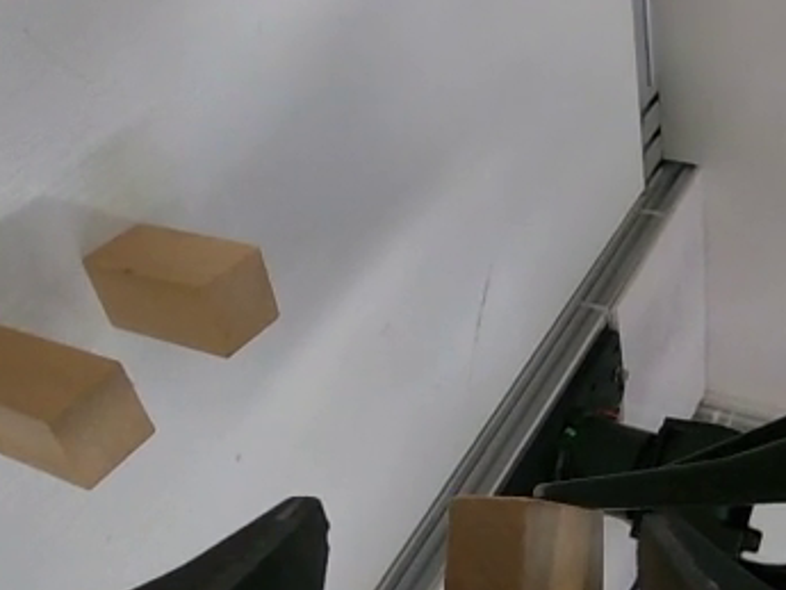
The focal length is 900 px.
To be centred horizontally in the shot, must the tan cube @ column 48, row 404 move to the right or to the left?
right
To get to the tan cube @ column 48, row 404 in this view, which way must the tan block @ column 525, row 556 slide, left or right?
left
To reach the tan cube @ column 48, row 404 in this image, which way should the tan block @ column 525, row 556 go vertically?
up
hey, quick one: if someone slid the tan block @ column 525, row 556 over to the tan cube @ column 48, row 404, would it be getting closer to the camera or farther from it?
farther
